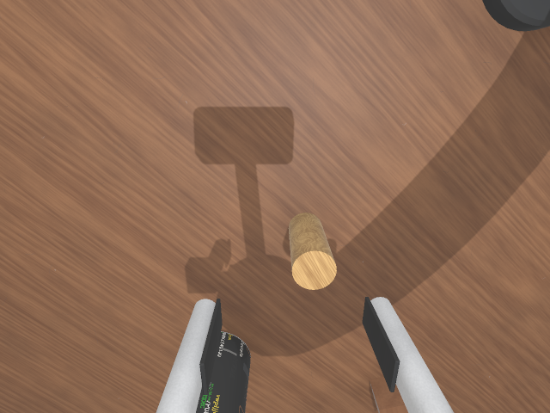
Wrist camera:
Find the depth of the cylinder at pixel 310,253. 8.5 in
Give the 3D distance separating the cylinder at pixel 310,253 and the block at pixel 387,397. 9.4 in
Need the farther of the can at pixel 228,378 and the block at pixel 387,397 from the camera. the block
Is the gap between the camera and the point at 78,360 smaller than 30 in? yes
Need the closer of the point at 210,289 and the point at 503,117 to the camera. the point at 503,117
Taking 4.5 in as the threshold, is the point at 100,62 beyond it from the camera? yes
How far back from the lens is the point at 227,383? 11.0 in
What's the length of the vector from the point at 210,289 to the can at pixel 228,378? 3.4 in
